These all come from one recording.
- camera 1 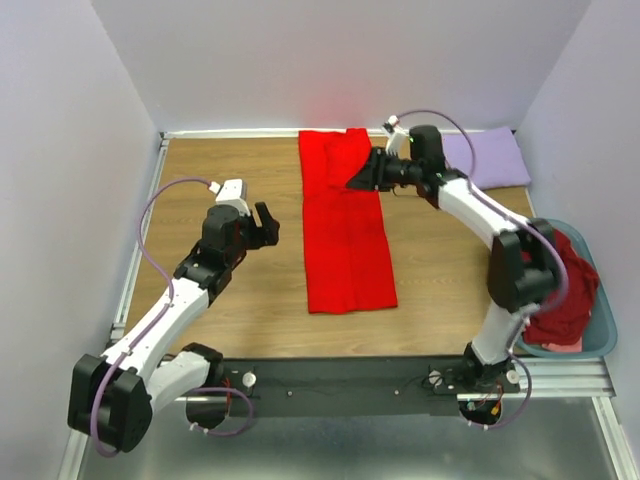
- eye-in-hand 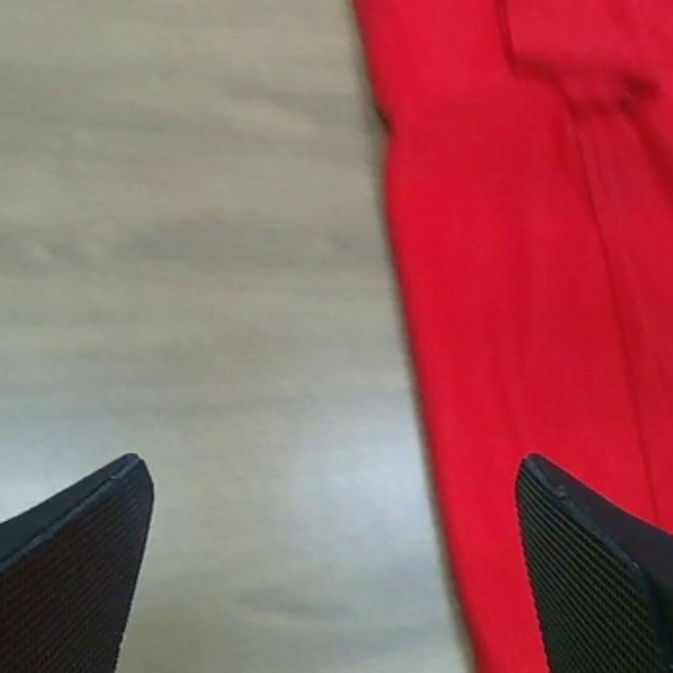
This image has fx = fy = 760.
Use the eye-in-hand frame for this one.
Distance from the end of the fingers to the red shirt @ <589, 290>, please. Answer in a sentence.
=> The gap from the gripper tips to the red shirt @ <589, 290> is around 0.262m.
